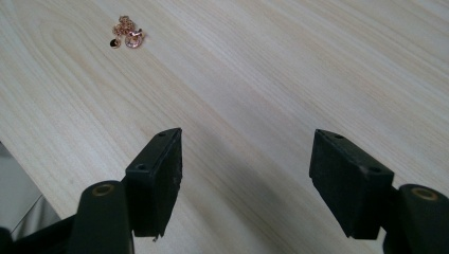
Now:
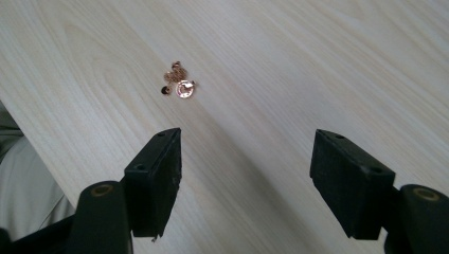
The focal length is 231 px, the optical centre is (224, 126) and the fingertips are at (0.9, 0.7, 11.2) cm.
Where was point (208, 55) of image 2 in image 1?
[155, 7]
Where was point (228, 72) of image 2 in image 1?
[176, 20]
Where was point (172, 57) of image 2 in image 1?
[120, 12]
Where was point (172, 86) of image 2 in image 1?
[120, 38]
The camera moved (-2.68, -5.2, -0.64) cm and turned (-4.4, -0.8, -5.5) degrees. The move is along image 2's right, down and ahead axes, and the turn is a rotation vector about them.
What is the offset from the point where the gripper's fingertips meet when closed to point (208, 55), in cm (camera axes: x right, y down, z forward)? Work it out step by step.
Match in image 1: (155, 7)
Lens distortion: small
Without the rotation = (155, 7) rotated by (4.4, 0.8, 5.5) degrees = (169, -22)
Parallax in y = -22 − 55 = -77 px
Pixels from centre = -22 − 126 = -148 px
Depth = (focal length × move down − pixels from centre × move ahead) ÷ parallax = (231 × (-5.2) − (-148) × (-0.64)) ÷ (-77) = (-1201.2 − 94.72) ÷ (-77) = -1295.92 ÷ (-77) = 16.8 cm
Right of the camera = (x − centre x) × depth ÷ focal length = (208 − 224) × 16.8 ÷ 231 = -1.2 cm
Down from the camera = (y − centre y) × depth ÷ focal length = (55 − 126) × 16.8 ÷ 231 = -5.2 cm
From the fingertips = (right, down, depth) − fingertips = (-1.2, -5.2, 16.8) − (0.9, 0.7, 11.2) = (-2.1, -5.9, 5.6) cm
Between the fingers? no
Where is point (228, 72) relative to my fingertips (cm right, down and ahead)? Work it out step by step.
Match in image 1: (176, 20)
Lens distortion: small
Without the rotation = (176, 20) rotated by (4.4, 0.8, 5.5) degrees = (189, -6)
Parallax in y = -6 − 72 = -78 px
Pixels from centre = -6 − 126 = -132 px
Depth = (focal length × move down − pixels from centre × move ahead) ÷ parallax = (231 × (-5.2) − (-132) × (-0.64)) ÷ (-78) = (-1201.2 − 84.48) ÷ (-78) = -1285.68 ÷ (-78) = 16.5 cm
Right of the camera = (x − centre x) × depth ÷ focal length = (228 − 224) × 16.5 ÷ 231 = 0.3 cm
Down from the camera = (y − centre y) × depth ÷ focal length = (72 − 126) × 16.5 ÷ 231 = -3.9 cm
From the fingertips = (right, down, depth) − fingertips = (0.3, -3.9, 16.5) − (0.9, 0.7, 11.2) = (-0.6, -4.6, 5.3) cm
Between the fingers? no
